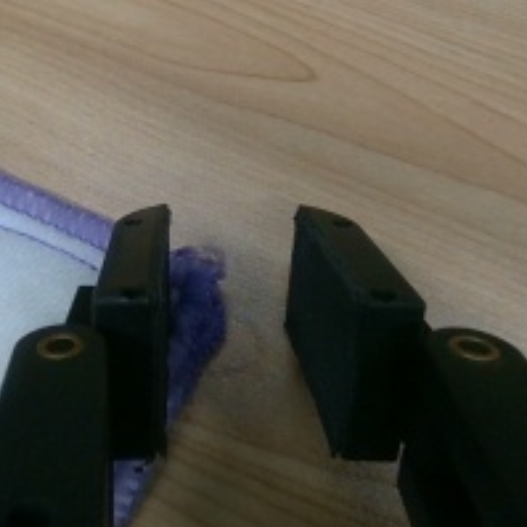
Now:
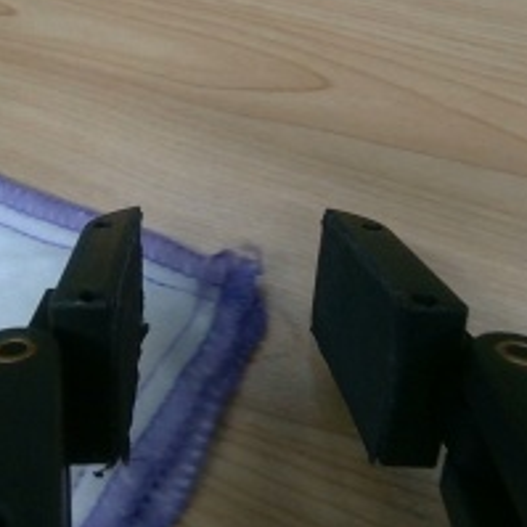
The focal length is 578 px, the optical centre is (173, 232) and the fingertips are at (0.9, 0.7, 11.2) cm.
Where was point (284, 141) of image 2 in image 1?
[262, 134]
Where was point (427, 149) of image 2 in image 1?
[412, 157]
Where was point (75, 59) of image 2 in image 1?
[39, 19]
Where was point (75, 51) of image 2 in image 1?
[40, 10]
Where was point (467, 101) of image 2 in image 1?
[457, 110]
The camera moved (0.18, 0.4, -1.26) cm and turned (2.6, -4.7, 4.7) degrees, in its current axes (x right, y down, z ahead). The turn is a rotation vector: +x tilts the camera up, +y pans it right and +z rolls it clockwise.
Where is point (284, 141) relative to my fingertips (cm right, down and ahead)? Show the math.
In image 1: (262, 134)
Lens distortion: small
Without the rotation = (262, 134) rotated by (-2.6, 4.7, -4.7) degrees = (303, 151)
Shift in x = 303 - 284 = 19 px
Pixels from centre = 303 - 173 = 130 px
Depth = (focal length * move right - pixels from centre * move ahead) / shift = (578 * 0.18 - 130 * (-1.26)) / 19 = (104.04 - (-163.8)) / 19 = 267.84 / 19 = 14.1 cm
Right of the camera = (x - centre x) * depth / focal length = (284 - 173) * 14.1 / 578 = 2.7 cm
Down from the camera = (y - centre y) * depth / focal length = (141 - 232) * 14.1 / 578 = -2.2 cm
Offset = (right, down, depth) - fingertips = (2.7, -2.2, 14.1) - (0.9, 0.7, 11.2) = (1.8, -2.9, 2.9) cm
Between the fingers? no
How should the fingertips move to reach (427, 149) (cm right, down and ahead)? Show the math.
In image 1: (412, 157)
Lens distortion: small
Without the rotation = (412, 157) rotated by (-2.6, 4.7, -4.7) degrees = (462, 159)
Shift in x = 462 - 427 = 35 px
Pixels from centre = 462 - 173 = 289 px
Depth = (focal length * move right - pixels from centre * move ahead) / shift = (578 * 0.18 - 289 * (-1.26)) / 35 = (104.04 - (-364.14)) / 35 = 468.18 / 35 = 13.4 cm
Right of the camera = (x - centre x) * depth / focal length = (427 - 173) * 13.4 / 578 = 5.9 cm
Down from the camera = (y - centre y) * depth / focal length = (149 - 232) * 13.4 / 578 = -1.9 cm
Offset = (right, down, depth) - fingertips = (5.9, -1.9, 13.4) - (0.9, 0.7, 11.2) = (5.0, -2.6, 2.2) cm
Between the fingers? no
